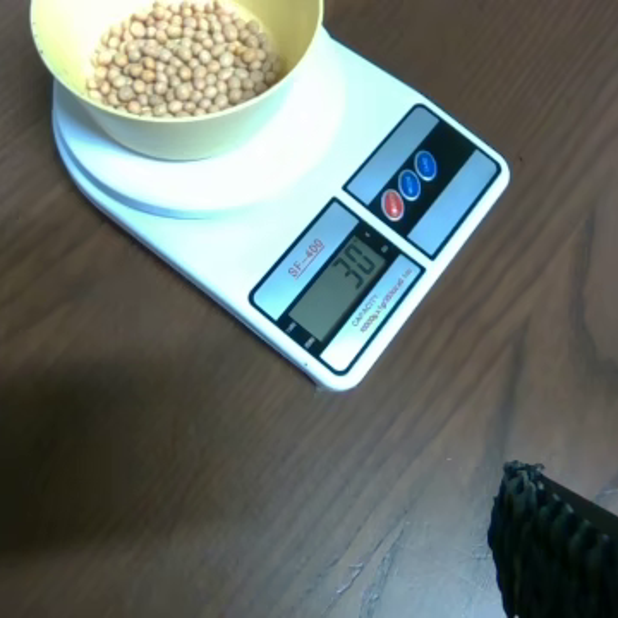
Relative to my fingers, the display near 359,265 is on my right.
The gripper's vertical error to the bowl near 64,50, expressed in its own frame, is 0.068 m up.
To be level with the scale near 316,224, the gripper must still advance 0.181 m.
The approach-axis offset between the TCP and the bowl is 0.194 m.
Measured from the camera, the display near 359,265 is 0.257 m away.
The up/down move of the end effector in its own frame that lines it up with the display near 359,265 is 0.022 m down.
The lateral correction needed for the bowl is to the left.
